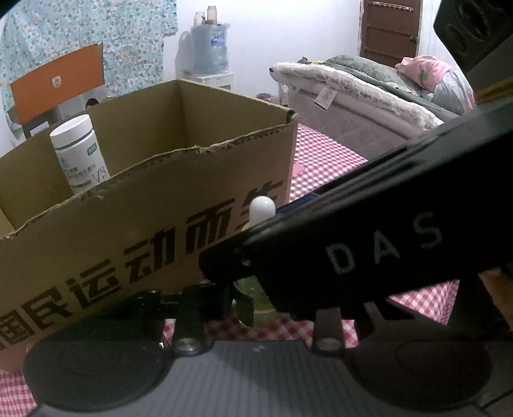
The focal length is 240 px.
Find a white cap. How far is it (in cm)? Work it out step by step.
Location: (262, 209)
Opposite edges: (249, 214), (273, 202)
Size in the image = sqrt((273 - 249)^2 + (214 - 202)^2) = 27 px
Actual size ≈ 1.2 cm
Distance = focal length * actual size / size in the image = 240 * 1.2 / 27 = 10.7 cm
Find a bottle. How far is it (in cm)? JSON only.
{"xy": [73, 141], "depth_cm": 18.7}
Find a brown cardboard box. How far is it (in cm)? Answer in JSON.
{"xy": [189, 151], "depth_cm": 11.0}
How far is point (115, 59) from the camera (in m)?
1.126
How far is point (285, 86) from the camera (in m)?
0.687
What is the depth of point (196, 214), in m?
0.138
